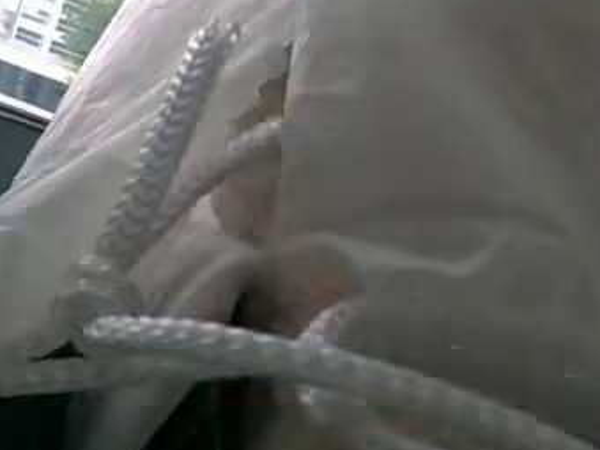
What distance is point <38, 392> from the camera at?
A: 3.4 centimetres
B: 6.2 centimetres
B
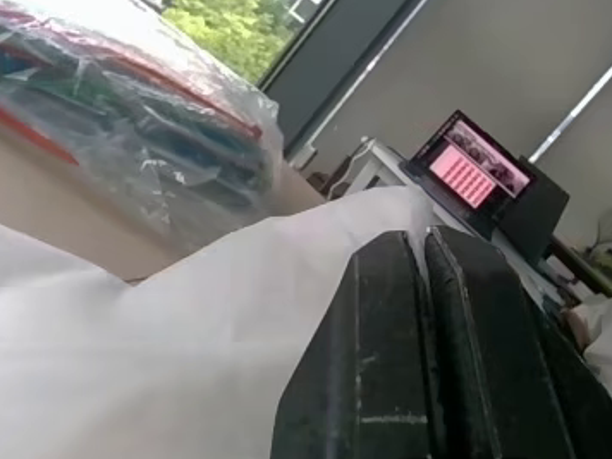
What distance is point <11, 73> from the camera at?
A: 62.9 centimetres
B: 102.5 centimetres
C: 38.5 centimetres
D: 23.6 centimetres
C
